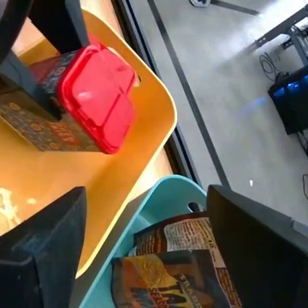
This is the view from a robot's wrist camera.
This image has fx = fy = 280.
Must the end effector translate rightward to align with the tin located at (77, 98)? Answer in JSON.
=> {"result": false}
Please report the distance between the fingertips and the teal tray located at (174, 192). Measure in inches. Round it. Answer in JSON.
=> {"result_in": 6}
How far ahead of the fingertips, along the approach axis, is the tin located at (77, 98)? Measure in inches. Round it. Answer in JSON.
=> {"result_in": 3}
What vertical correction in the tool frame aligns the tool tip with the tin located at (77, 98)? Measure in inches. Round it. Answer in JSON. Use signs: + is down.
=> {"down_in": -1}
